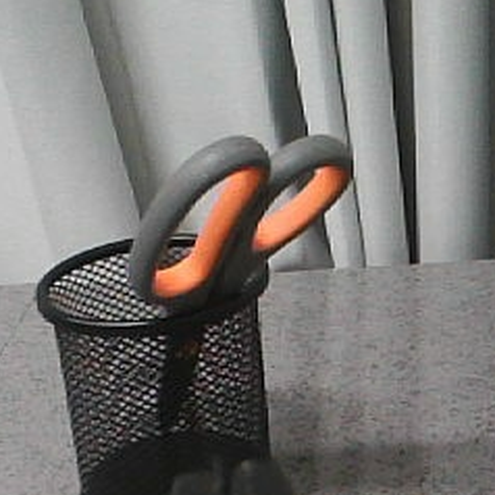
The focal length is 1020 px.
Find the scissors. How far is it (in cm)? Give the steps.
Position in the image: (246, 231)
Endpoints: (138, 294), (311, 135)
Size in pixels = √((311 − 138)² + (294 − 135)²) = 235 px
Physical size ≈ 7.6 cm
Distance from the camera = focal length × physical size ÷ size in pixels = 1020 × 7.6 ÷ 235 = 33.0 cm
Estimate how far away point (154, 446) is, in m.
0.37
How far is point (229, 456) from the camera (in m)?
0.38
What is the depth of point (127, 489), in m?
0.38
